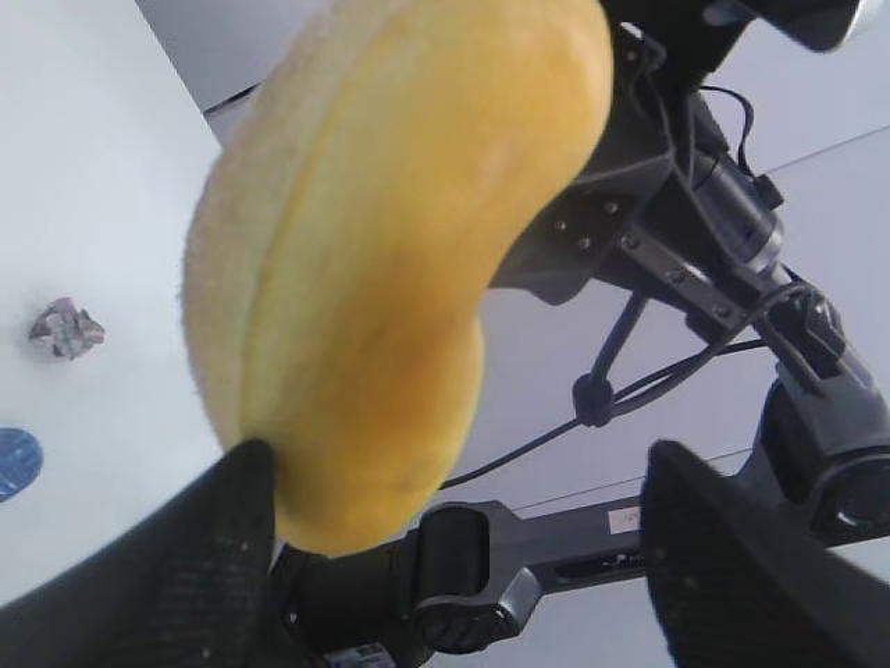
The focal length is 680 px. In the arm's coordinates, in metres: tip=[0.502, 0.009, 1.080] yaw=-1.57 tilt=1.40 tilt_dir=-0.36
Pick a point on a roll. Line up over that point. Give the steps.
Roll: at (405, 251)
Spot straight below the gripper: (375, 514)
Gap right in the picture ≈ -0.044 m (measured parallel to the ground, though from here the point appears right of the landing spot)
Gap up in the picture ≈ 0.012 m
Picture right, in the arm's axes = (cos(yaw), sin(yaw)) = (cos(-1.57), sin(-1.57)) = (0.001, -1.000)
Picture up, in the arm's axes = (-sin(yaw), cos(yaw)) = (1.000, 0.001)
Move = gap right * picture right + gap up * picture up = -0.044 * (0.001, -1.000) + 0.012 * (1.000, 0.001) = (0.012, 0.044) m
Goal = tip + move = (0.502, 0.009) + (0.012, 0.044) = (0.514, 0.053) m
Length of the move = sqrt(0.012^2 + 0.044^2) = 0.046 m
Lined up to begin with (within 0.02 m)? 0.046 >= 0.02, so no
